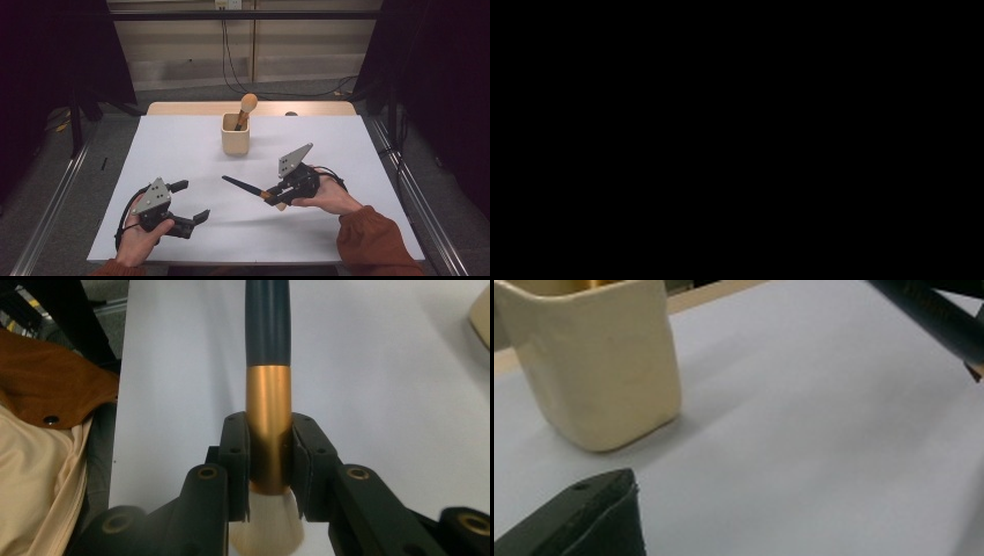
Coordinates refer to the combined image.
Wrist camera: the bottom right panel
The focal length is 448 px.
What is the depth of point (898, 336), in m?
0.475
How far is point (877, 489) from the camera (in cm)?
28.6
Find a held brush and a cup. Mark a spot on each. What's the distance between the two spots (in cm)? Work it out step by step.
Held brush: at (931, 309), depth: about 16.3 cm
Cup: at (589, 353), depth: about 25.7 cm
Gap in the image plane: about 17.2 cm
Depth gap = 25.7 - 16.3 = 9.4 cm
Straight-line distance = sqrt(gap in the image plane^2 + depth gap^2) = sqrt(17.2^2 + 9.4^2) = 19.6 cm
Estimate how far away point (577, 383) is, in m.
0.265
